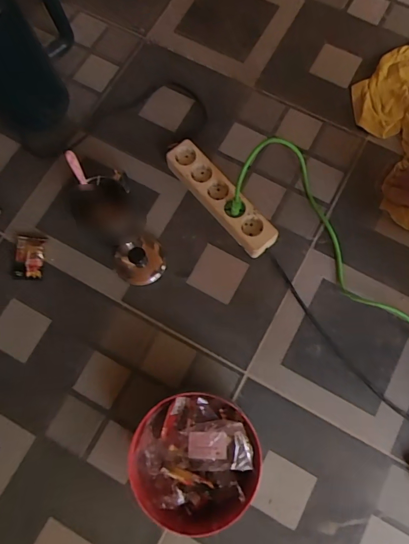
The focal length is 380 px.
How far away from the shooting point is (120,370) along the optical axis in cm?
61.8

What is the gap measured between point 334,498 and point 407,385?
0.690 feet

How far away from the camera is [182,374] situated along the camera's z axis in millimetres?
619

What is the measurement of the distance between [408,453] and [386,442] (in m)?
0.034

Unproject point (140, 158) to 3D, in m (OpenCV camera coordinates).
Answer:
(-0.120, -0.212, 0.710)

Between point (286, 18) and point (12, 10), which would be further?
point (286, 18)

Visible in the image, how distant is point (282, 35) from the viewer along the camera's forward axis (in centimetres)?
78.1

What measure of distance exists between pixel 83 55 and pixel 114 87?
97mm

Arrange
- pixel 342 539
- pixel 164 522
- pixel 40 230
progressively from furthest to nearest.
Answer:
pixel 40 230
pixel 342 539
pixel 164 522

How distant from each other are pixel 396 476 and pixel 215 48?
0.835 m

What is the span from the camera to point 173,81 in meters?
0.746

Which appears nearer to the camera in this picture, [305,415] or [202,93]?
[305,415]

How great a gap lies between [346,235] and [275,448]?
380 mm

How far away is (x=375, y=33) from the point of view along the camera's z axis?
771 mm

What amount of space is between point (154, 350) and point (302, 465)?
0.958 ft

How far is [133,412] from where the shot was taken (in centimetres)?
59.7

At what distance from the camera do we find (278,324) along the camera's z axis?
2.110 ft

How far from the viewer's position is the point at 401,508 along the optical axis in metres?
0.568

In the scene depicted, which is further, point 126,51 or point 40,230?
point 126,51

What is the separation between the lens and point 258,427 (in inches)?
23.90

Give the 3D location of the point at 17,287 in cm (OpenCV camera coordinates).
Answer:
(-32.0, 2.7, 65.1)

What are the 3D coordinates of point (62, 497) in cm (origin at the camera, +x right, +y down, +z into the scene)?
(-21.3, 33.9, 57.2)

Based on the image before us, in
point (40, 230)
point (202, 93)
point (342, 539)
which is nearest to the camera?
point (342, 539)
